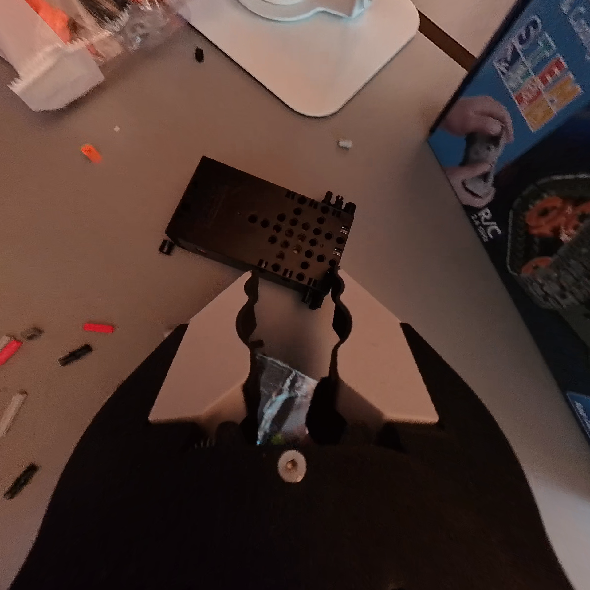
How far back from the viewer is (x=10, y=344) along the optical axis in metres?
0.144

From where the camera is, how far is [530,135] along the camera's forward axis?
14.0cm

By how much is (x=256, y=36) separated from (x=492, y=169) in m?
0.211

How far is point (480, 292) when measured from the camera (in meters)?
0.191

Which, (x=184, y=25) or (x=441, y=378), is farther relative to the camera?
(x=184, y=25)

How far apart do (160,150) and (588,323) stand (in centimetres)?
30.0

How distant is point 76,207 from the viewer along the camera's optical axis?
0.166 meters

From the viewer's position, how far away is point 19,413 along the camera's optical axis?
0.468 ft

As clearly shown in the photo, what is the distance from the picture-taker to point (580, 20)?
0.353 ft

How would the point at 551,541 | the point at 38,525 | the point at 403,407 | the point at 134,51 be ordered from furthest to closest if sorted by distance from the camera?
the point at 134,51, the point at 551,541, the point at 38,525, the point at 403,407

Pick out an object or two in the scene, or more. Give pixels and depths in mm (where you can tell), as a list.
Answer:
- crumpled clear wrapper [281, 399]
- black perforated block [255, 223]: 158 mm

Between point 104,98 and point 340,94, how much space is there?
0.179m

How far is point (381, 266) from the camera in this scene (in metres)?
0.185

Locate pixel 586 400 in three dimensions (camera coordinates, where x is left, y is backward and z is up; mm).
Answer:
(-195, -166, -71)

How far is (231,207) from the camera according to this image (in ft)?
0.520

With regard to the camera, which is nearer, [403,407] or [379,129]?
[403,407]

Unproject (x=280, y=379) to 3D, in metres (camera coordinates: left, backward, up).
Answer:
(0.009, -0.155, -0.053)

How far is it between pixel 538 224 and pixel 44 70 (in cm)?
31.1
